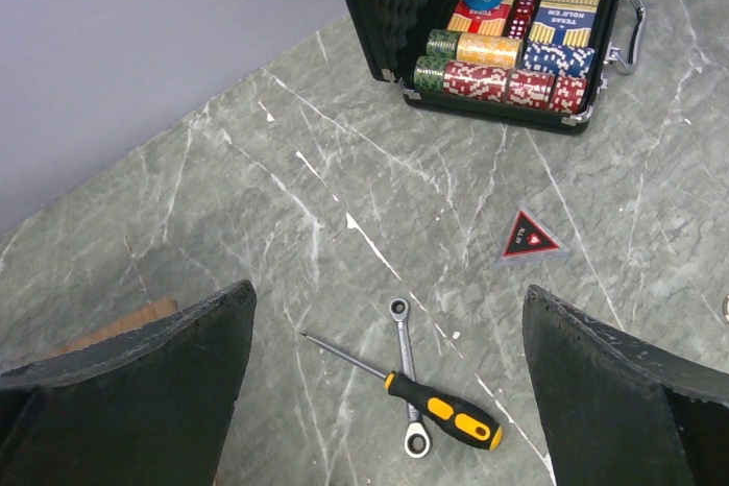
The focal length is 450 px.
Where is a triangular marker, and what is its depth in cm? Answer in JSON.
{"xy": [532, 245], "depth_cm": 43.3}
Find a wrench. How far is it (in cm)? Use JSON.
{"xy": [418, 443], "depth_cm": 37.7}
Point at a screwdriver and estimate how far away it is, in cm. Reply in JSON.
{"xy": [464, 420], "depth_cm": 35.2}
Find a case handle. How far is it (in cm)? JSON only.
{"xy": [633, 58], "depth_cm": 50.4}
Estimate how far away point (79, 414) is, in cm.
6.8
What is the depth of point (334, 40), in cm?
60.7
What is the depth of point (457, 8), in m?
0.55
